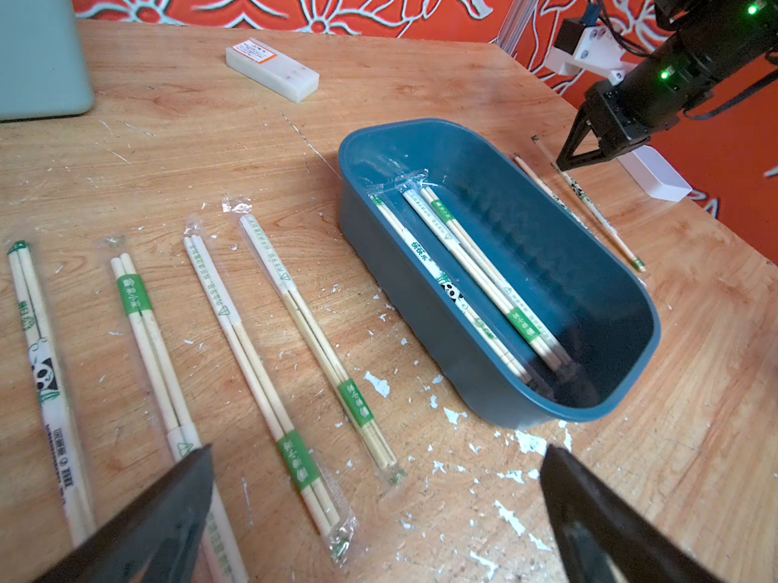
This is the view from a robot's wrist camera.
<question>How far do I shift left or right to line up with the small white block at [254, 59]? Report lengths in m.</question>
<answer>My estimate is 0.135 m to the left.</answer>
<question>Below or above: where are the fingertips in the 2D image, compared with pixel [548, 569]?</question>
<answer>In the 2D image, the fingertips are above pixel [548, 569].</answer>
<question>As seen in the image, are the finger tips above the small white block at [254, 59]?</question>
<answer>No.</answer>
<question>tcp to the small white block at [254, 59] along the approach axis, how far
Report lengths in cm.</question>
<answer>Still 38.0 cm.</answer>
